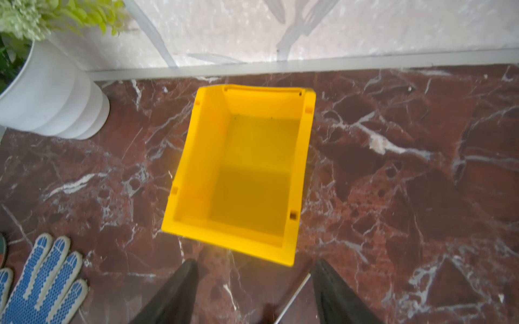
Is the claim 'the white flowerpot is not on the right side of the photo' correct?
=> yes
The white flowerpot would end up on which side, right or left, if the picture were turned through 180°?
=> right
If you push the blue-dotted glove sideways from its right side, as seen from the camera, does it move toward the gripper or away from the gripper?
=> away from the gripper
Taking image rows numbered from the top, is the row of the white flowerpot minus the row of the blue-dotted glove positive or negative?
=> negative
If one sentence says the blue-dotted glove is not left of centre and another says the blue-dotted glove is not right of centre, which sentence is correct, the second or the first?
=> the second
